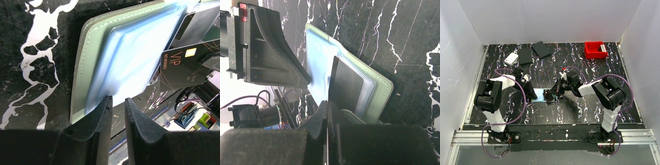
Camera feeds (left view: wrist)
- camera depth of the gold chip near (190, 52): 15.0 cm.
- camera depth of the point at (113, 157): 50.3 cm.
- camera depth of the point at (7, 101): 9.0 cm.
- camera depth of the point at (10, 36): 6.6 cm.
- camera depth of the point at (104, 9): 8.5 cm.
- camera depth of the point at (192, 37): 15.4 cm.
